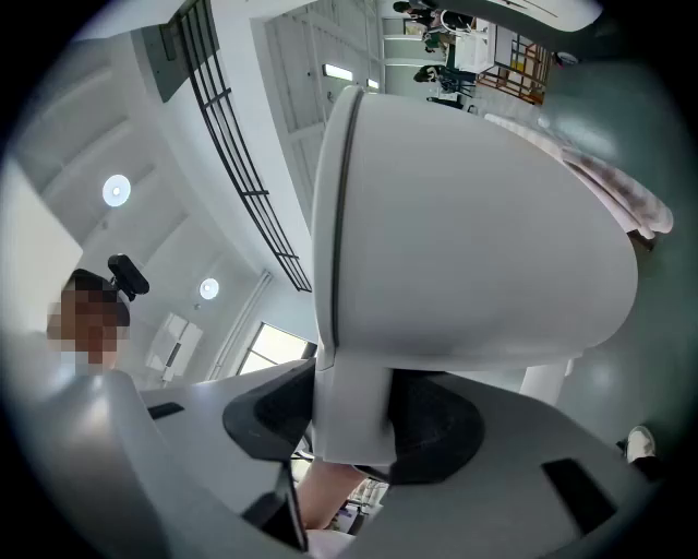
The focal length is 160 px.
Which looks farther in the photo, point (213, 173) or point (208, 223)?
point (208, 223)

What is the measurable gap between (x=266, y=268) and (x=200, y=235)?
6.403 feet

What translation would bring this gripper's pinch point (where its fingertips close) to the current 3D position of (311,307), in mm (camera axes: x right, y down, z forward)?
(-1112, 732, 4398)

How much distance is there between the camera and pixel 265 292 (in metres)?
4.697

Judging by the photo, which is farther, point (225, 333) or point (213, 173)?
point (225, 333)

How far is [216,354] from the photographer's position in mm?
3433

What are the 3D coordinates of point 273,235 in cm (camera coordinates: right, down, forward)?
(-156.7, -88.5, 306.3)

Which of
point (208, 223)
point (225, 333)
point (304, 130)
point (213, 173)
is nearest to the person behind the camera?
point (304, 130)

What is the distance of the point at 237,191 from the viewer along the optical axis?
2.277 m

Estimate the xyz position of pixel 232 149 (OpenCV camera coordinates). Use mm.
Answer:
(-1705, -1878, 1689)

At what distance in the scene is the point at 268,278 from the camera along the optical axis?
4.754m

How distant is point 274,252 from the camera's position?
3.517 meters

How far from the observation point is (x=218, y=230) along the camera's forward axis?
342.1cm

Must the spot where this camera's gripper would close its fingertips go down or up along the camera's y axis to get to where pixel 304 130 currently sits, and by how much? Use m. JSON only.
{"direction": "up", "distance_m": 2.057}

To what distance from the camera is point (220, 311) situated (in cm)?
396.9

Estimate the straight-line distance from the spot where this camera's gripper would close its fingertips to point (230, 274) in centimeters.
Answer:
538.4

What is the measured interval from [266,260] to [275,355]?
2578 millimetres

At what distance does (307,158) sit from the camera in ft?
7.478

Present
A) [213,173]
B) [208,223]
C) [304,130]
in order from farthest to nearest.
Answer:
1. [208,223]
2. [213,173]
3. [304,130]

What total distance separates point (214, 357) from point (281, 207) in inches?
167.37

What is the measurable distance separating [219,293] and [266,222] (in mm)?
2819

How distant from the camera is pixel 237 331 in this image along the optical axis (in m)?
3.854

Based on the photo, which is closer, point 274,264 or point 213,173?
point 213,173

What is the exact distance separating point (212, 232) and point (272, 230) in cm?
203.2

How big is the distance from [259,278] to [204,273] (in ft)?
5.117

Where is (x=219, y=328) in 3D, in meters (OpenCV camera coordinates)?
(-3.722, 1.379, 3.834)
